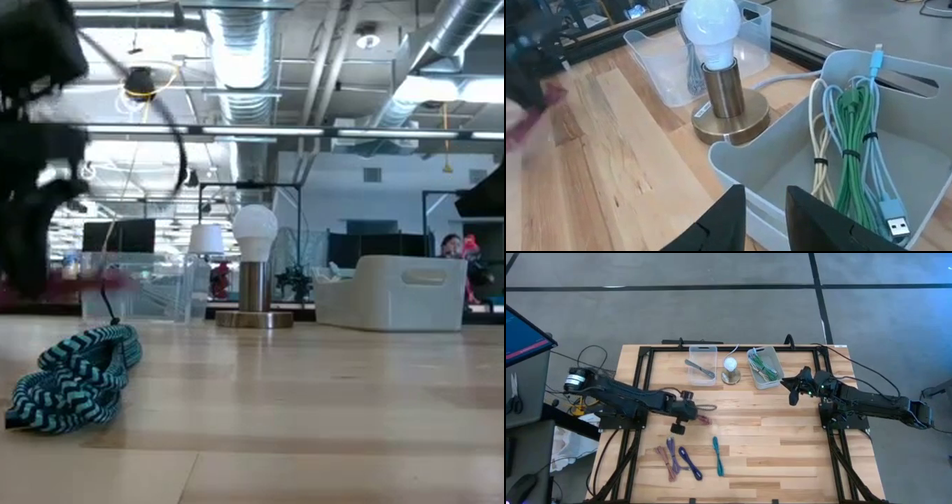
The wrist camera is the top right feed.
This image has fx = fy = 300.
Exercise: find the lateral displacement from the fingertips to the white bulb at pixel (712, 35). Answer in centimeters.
Close to 3.4cm left.
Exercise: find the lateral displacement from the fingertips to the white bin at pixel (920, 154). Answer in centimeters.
Close to 16.3cm right.
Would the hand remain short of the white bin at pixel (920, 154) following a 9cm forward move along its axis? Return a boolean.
true
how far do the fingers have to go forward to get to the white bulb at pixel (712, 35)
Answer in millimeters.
About 204mm along the axis.
